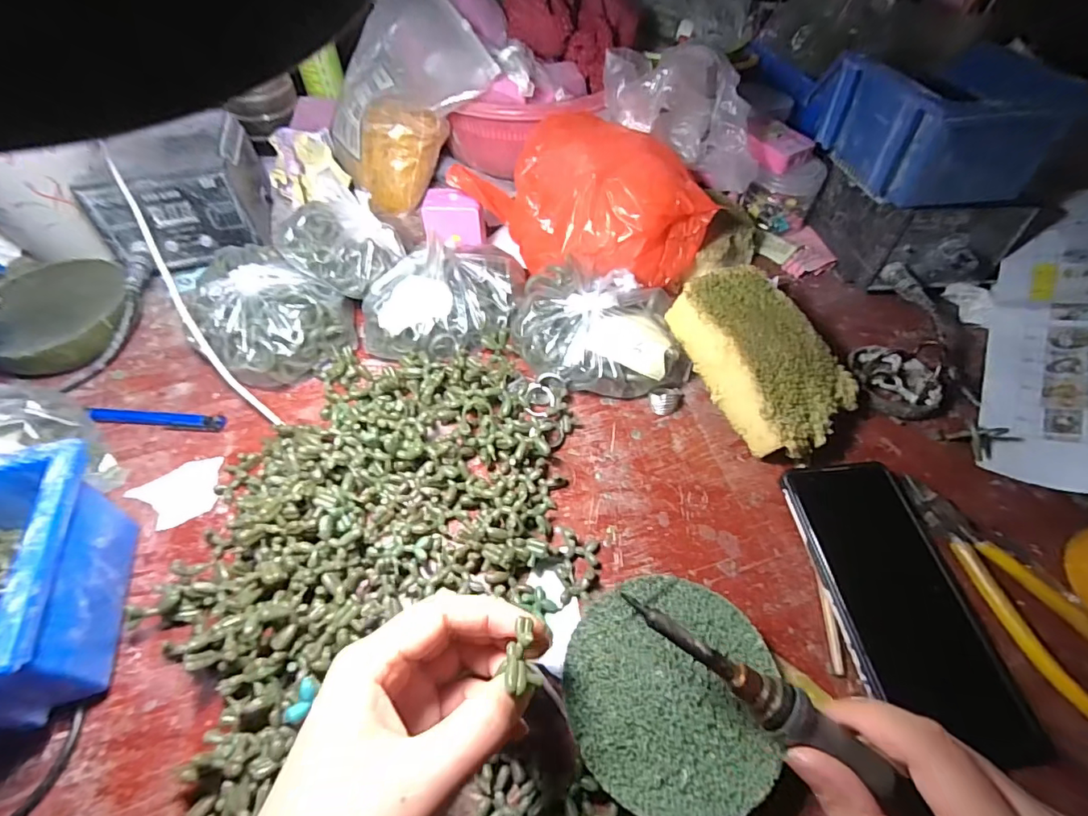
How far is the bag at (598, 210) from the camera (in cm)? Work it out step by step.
Edges: (447, 183), (697, 183)
Real size ≈ 21.5 cm
Size in the image = 697 − 447 = 250 px
Focal length ≈ 490 px
Distance from the camera = focal length × real size ÷ size in the image = 490 × 21.5 ÷ 250 = 42.1 cm
